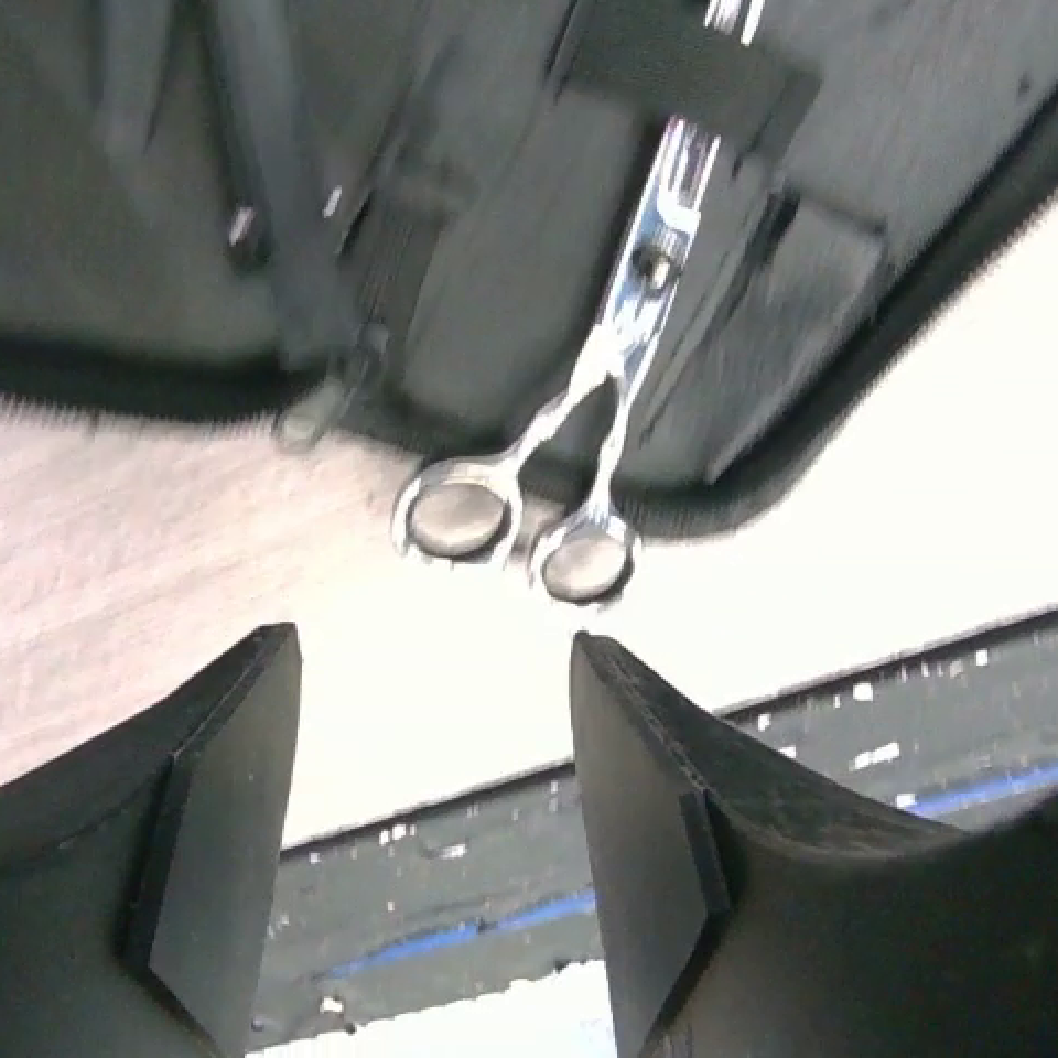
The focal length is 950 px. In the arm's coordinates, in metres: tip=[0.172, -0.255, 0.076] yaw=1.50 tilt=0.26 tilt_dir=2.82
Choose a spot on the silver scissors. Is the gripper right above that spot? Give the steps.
Silver scissors: pixel (657, 241)
Going straight down, the gripper lands at: (411, 453)
Error right in the image ~ 0.044 m
Error up in the image ~ 0.045 m
Image right, in the arm's axes = (cos(yaw), sin(yaw)) = (cos(1.50), sin(1.50)) = (0.071, 0.997)
Image up, in the arm's axes = (-sin(yaw), cos(yaw)) = (-0.997, 0.071)
Move = error right * image right + error up * image up = 0.044 * (0.071, 0.997) + 0.045 * (-0.997, 0.071) = (-0.042, 0.047) m
Target = tip + move = (0.172, -0.255) + (-0.042, 0.047) = (0.130, -0.208) m
Length of the move = sqrt((-0.042)**2 + 0.047**2) = 0.063 m
Lined up (within 0.02 m)? 0.063 >= 0.02, so no
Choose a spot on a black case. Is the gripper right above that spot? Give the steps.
Black case: pixel (40, 285)
Going straight down, the gripper lands at: (411, 453)
Error right in the image ~ -0.068 m
Error up in the image ~ 0.037 m
Image right, in the arm's axes = (cos(yaw), sin(yaw)) = (cos(1.50), sin(1.50)) = (0.071, 0.997)
Image up, in the arm's axes = (-sin(yaw), cos(yaw)) = (-0.997, 0.071)
Move = error right * image right + error up * image up = -0.068 * (0.071, 0.997) + 0.037 * (-0.997, 0.071) = (-0.042, -0.065) m
Target = tip + move = (0.172, -0.255) + (-0.042, -0.065) = (0.130, -0.320) m
Length of the move = sqrt((-0.042)**2 + (-0.065)**2) = 0.077 m
Lined up (within 0.02 m)? 0.077 >= 0.02, so no
